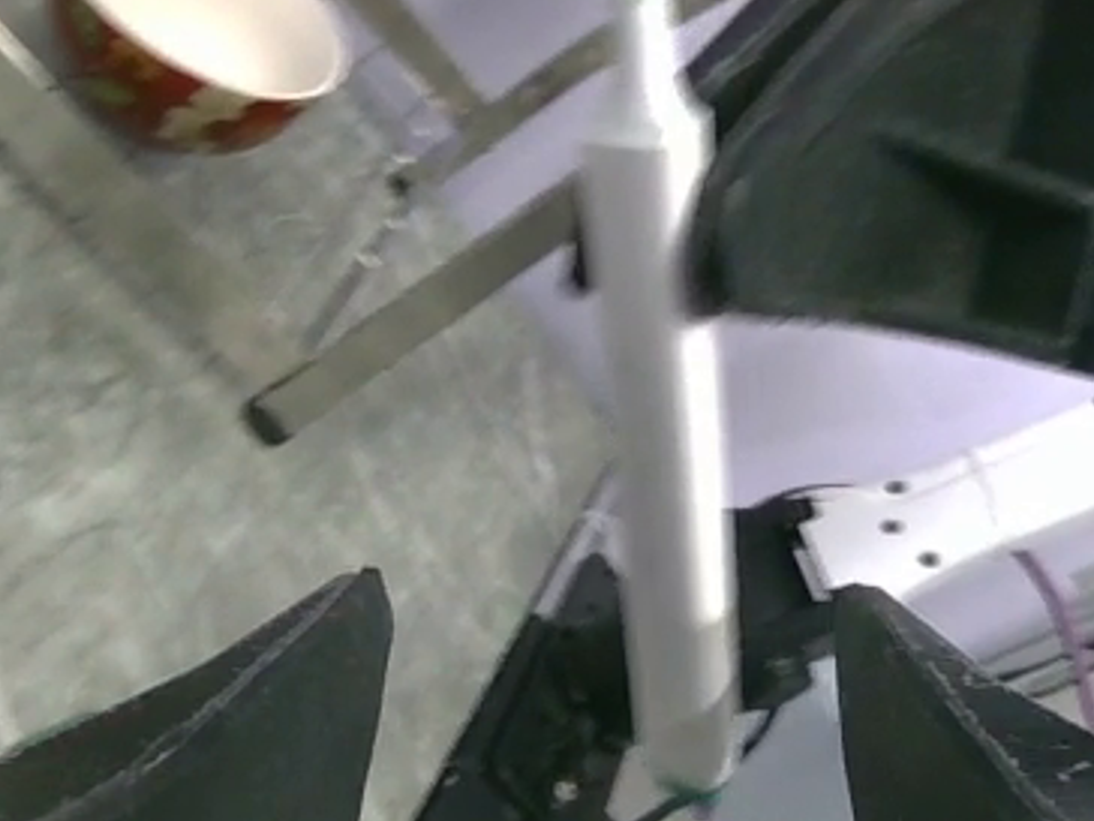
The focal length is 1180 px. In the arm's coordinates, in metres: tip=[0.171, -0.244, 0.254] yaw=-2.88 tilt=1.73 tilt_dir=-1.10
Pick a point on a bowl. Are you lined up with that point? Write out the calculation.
Bowl: pixel (196, 34)
Spot straight below the gripper: (610, 604)
Error right in the image ~ -0.086 m
Error up in the image ~ 0.375 m
Image right, in the arm's axes = (cos(yaw), sin(yaw)) = (cos(-2.88), sin(-2.88)) = (-0.966, -0.259)
Image up, in the arm's axes = (-sin(yaw), cos(yaw)) = (0.259, -0.966)
Move = error right * image right + error up * image up = -0.086 * (-0.966, -0.259) + 0.375 * (0.259, -0.966) = (0.180, -0.340) m
Goal = tip + move = (0.171, -0.244) + (0.180, -0.340) = (0.351, -0.584) m
Distance to move = sqrt(0.180**2 + (-0.340)**2) = 0.385 m
Lined up (within 0.02 m)? 0.385 >= 0.02, so no
